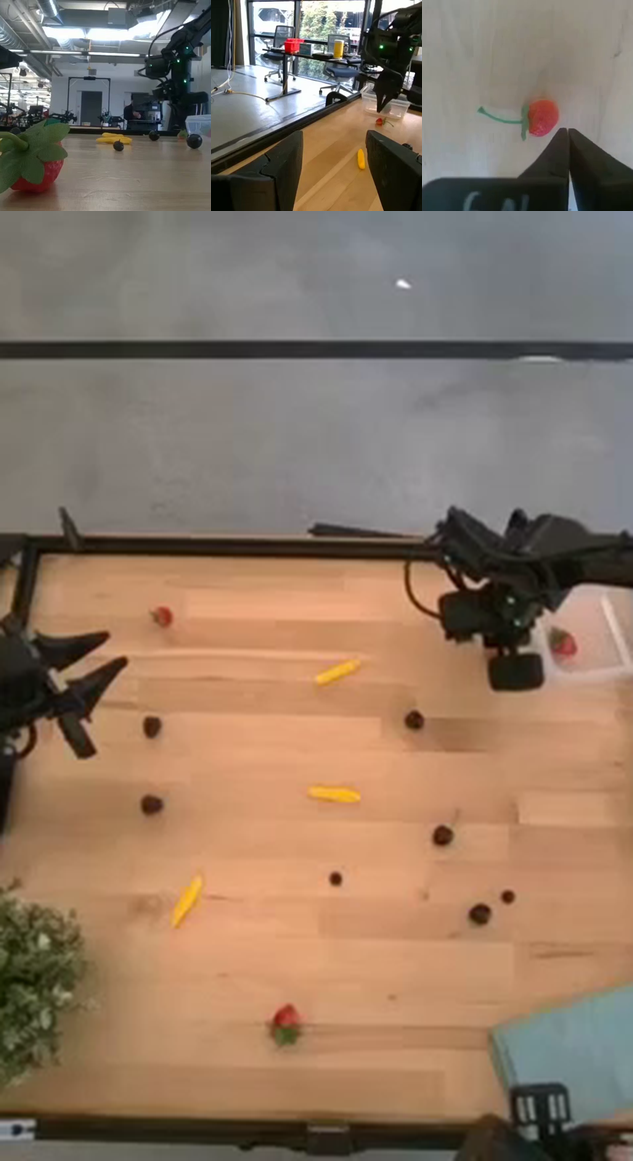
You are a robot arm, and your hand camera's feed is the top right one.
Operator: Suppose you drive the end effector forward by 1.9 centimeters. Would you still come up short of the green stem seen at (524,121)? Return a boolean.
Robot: True
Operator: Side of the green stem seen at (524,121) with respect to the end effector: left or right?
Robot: left
